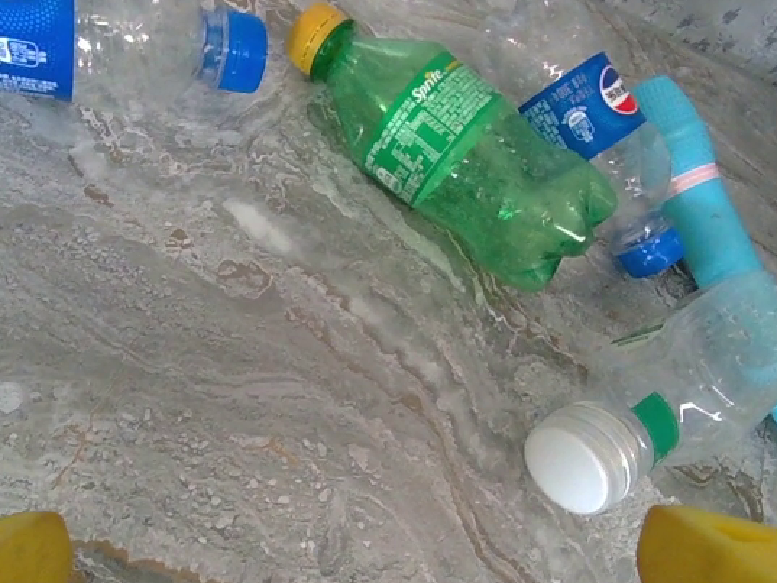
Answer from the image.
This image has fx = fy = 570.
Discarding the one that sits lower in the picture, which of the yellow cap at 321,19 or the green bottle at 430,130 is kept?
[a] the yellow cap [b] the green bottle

[a] the yellow cap

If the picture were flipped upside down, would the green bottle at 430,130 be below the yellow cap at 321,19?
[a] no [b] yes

[a] no

